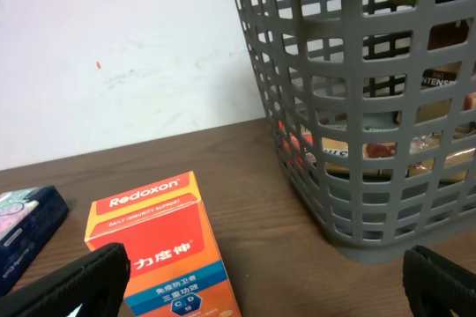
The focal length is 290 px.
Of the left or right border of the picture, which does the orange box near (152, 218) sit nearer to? left
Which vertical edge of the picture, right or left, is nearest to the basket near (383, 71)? right
